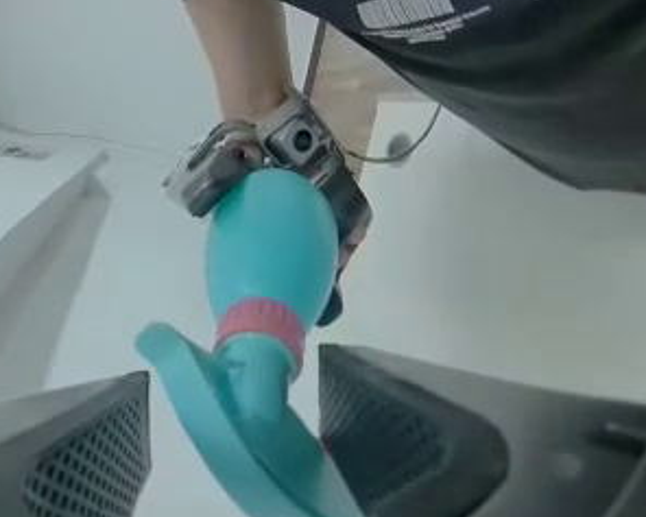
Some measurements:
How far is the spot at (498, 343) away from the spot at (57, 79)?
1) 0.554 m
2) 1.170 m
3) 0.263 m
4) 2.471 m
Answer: 4
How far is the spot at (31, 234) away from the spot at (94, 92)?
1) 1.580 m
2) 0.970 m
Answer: 1
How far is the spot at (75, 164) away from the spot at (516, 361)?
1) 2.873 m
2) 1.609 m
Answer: 2
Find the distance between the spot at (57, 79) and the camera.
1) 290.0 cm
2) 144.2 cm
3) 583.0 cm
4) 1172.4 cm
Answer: 2
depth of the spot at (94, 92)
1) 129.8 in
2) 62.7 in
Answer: 2
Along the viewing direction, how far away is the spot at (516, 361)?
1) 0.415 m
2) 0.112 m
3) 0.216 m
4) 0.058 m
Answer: 1
